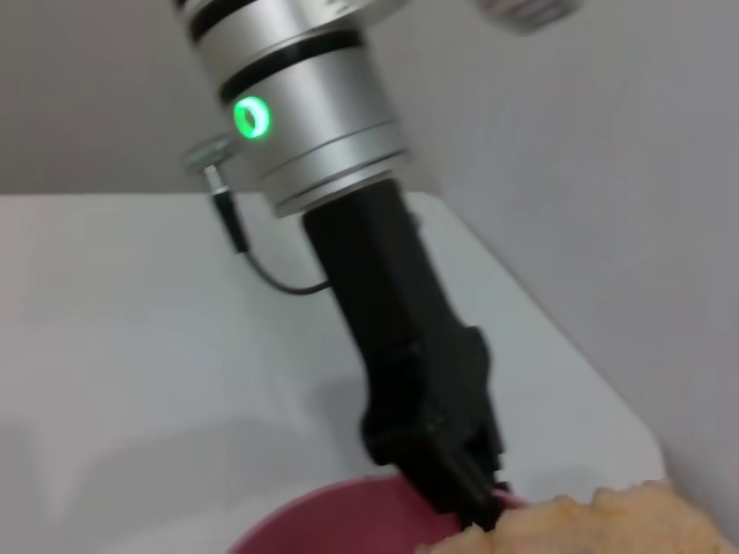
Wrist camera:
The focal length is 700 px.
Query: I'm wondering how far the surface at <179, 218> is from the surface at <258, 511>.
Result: 31.9 cm.
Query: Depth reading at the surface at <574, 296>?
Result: 59.0 cm.
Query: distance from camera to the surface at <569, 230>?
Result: 58.5 cm.
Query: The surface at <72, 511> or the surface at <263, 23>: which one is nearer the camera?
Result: The surface at <263, 23>.
